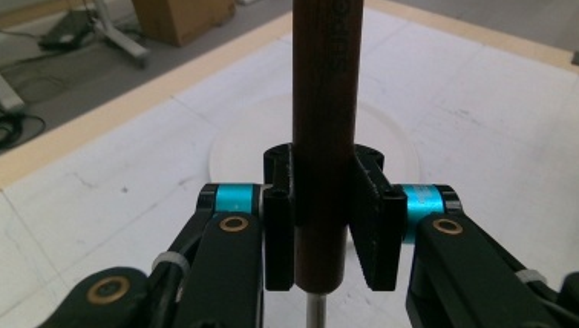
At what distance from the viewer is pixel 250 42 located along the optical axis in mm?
559

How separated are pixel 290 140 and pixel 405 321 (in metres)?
0.196

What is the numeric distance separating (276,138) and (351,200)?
262 millimetres

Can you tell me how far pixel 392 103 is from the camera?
0.412 m

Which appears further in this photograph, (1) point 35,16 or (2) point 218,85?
(1) point 35,16

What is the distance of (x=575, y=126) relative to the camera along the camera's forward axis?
15.15 inches

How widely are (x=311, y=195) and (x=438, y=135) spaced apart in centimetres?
32.2

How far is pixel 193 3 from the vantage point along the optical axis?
69.27 inches

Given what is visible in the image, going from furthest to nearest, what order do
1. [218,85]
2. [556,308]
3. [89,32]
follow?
[89,32] → [218,85] → [556,308]

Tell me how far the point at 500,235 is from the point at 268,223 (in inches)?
11.25

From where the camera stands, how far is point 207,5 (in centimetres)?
185.3

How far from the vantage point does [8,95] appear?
4.458 feet

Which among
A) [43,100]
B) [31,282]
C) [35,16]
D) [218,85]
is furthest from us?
[35,16]

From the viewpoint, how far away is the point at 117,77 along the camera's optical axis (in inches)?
62.81

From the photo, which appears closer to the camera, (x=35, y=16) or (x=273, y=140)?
(x=273, y=140)

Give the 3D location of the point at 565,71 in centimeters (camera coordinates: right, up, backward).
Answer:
(39.0, 13.1, -46.3)

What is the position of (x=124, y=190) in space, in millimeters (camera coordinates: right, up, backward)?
(-160, -26, -323)

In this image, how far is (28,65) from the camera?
1669mm

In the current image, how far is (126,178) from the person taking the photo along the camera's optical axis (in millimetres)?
334

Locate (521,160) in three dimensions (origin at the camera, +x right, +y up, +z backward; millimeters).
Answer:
(244, 4, -347)

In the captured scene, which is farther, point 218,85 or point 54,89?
point 54,89

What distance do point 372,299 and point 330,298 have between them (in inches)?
1.26

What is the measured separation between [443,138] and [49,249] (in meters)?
0.398
